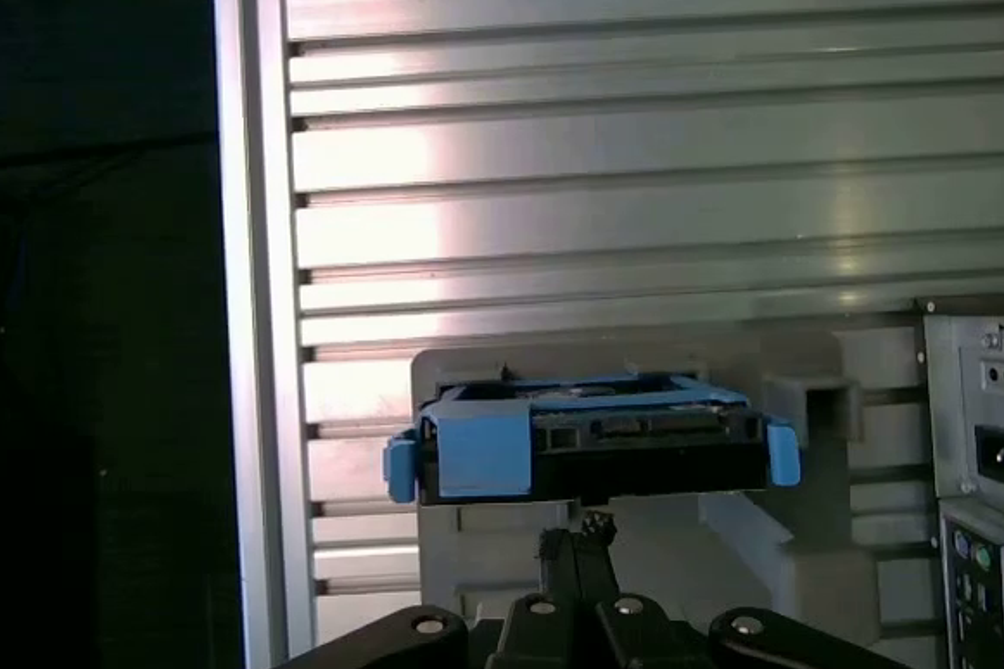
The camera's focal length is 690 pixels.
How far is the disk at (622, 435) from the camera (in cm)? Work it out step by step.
Actual size ≈ 11.3 cm
Edges: (394, 435), (795, 435)
Apparent size = 795 - 394 = 401 px
Distance from the camera = focal length * actual size / apparent size = 690 * 11.3 / 401 = 19.4 cm
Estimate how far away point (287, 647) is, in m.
0.350
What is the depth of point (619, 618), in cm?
11.5
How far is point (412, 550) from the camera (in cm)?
34.6
